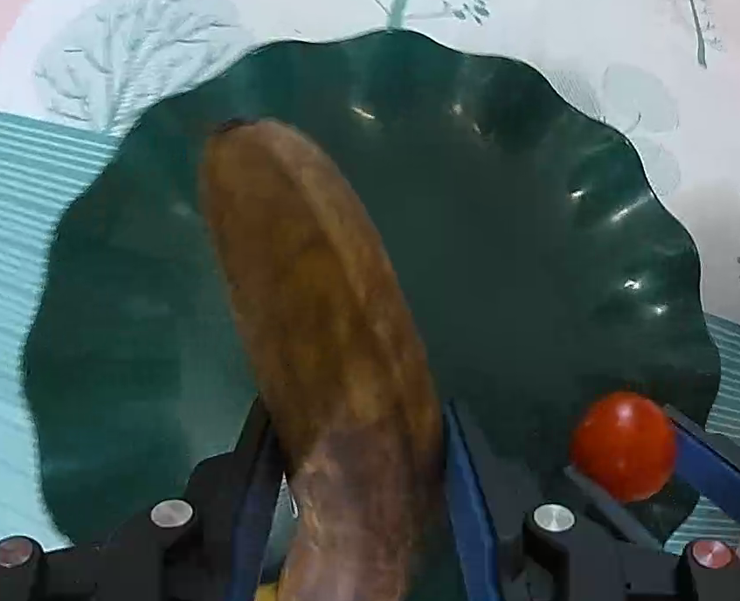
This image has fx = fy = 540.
Input: How far is it from the surface at (179, 55) over to the surface at (121, 306)?
Output: Roughly 10.7 cm.
Input: Check whether the surface at (363, 9) lies at a greater depth than the surface at (66, 416).
Output: Yes.
Input: How much farther from the camera is the surface at (179, 55) than the surface at (500, 503)?
Output: Roughly 11.1 cm.
